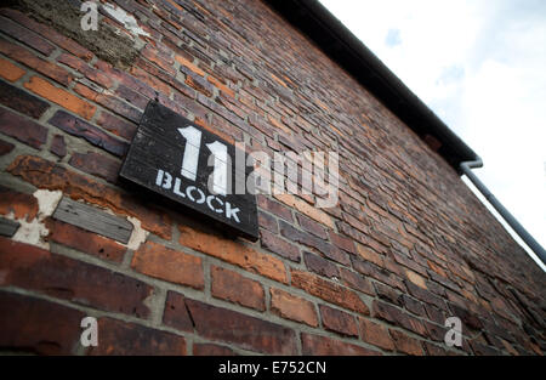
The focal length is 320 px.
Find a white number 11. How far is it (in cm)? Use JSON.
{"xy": [194, 158], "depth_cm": 56.4}
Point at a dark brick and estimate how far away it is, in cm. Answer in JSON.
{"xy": [240, 329], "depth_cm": 46.7}
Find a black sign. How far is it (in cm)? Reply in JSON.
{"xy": [192, 169], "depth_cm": 54.2}
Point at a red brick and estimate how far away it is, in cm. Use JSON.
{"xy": [89, 192], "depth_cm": 44.6}
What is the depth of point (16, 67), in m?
0.484
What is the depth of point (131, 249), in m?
0.439
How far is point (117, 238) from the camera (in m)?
0.435
